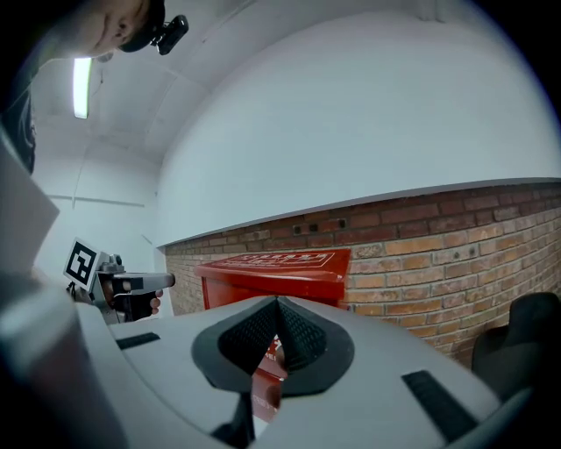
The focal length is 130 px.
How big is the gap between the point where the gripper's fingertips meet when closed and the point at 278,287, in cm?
7.6

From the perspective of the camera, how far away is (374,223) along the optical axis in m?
0.430

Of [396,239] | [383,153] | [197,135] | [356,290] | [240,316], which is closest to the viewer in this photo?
[240,316]

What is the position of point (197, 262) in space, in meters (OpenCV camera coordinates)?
(-0.767, 0.349, 1.078)

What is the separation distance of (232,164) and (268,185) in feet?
1.015

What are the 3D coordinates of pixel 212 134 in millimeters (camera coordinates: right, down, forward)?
(-537, -706, 852)

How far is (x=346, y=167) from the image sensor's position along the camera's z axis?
37.9 cm

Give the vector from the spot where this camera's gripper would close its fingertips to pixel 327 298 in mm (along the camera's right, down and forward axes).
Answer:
(62, 35, 34)

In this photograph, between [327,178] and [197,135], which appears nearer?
[327,178]

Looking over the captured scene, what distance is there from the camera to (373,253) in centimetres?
43.0

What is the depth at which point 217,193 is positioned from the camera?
0.720 meters

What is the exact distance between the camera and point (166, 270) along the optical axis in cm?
167.1

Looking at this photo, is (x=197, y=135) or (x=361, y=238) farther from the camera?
(x=197, y=135)

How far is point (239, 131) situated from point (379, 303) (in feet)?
3.590

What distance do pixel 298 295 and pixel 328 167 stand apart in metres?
0.400

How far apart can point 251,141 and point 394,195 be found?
67.0 cm

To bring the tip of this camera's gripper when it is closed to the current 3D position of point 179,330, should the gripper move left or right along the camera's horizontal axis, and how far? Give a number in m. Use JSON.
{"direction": "left", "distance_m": 0.043}

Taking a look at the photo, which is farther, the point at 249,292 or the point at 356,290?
the point at 356,290

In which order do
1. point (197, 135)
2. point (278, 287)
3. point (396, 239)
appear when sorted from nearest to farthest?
point (278, 287) → point (396, 239) → point (197, 135)

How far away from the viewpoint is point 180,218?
1035 mm

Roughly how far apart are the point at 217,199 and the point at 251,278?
2.117ft

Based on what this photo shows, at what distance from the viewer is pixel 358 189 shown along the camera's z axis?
35.7 centimetres

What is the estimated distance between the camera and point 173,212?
3.780 feet

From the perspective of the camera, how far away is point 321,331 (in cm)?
6.5

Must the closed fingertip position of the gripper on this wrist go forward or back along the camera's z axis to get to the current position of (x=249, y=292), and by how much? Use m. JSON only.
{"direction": "forward", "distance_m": 0.099}

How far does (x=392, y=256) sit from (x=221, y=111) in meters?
1.452

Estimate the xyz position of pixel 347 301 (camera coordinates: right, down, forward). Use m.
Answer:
(0.271, 0.312, 0.464)
